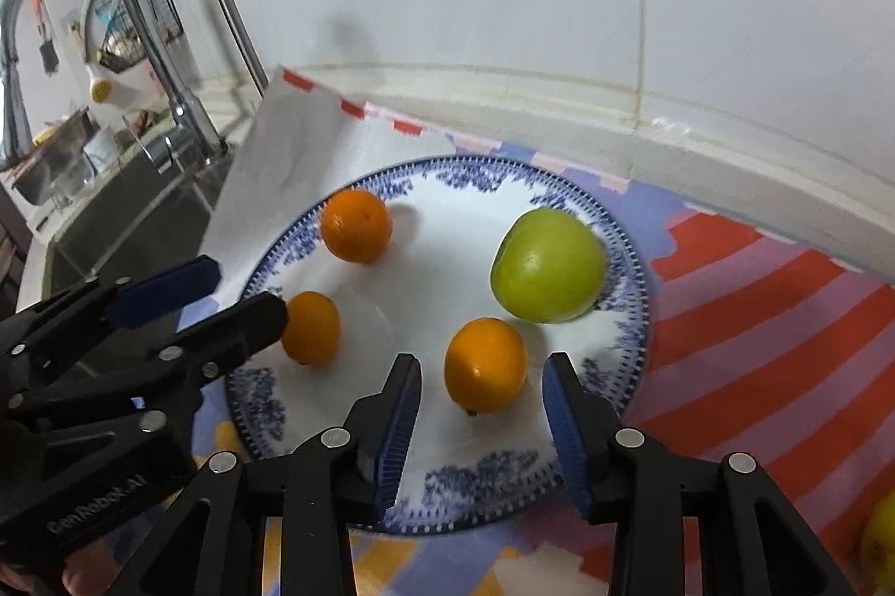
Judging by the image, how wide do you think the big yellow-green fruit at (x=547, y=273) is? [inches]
approx. 1.8 inches
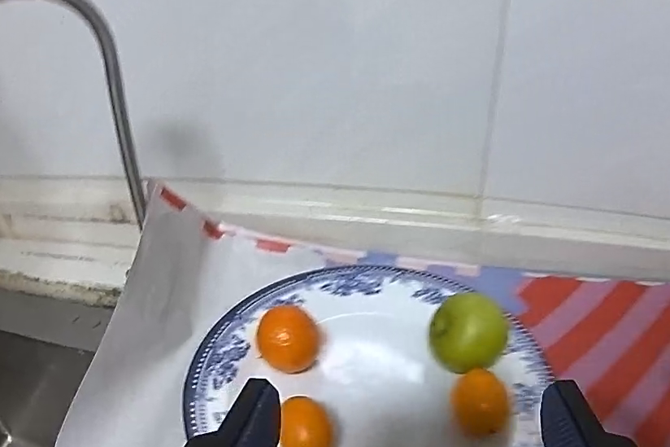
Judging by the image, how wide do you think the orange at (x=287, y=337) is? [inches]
approx. 1.5 inches
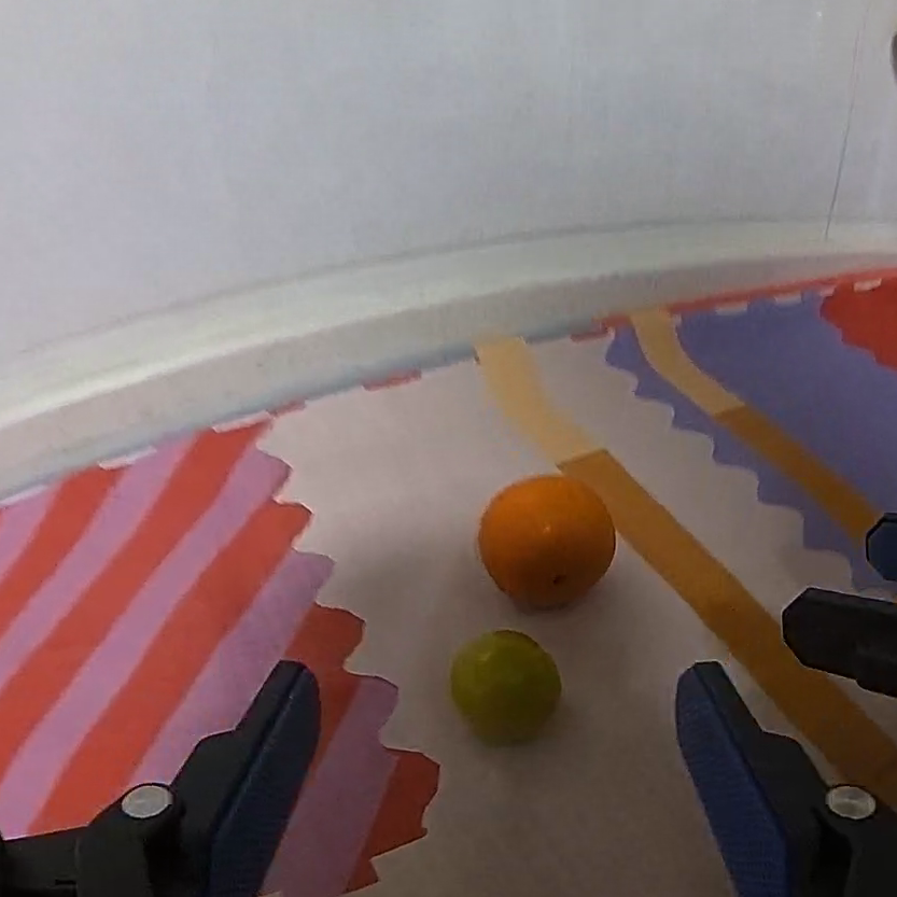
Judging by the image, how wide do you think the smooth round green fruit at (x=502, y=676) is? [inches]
approx. 1.1 inches
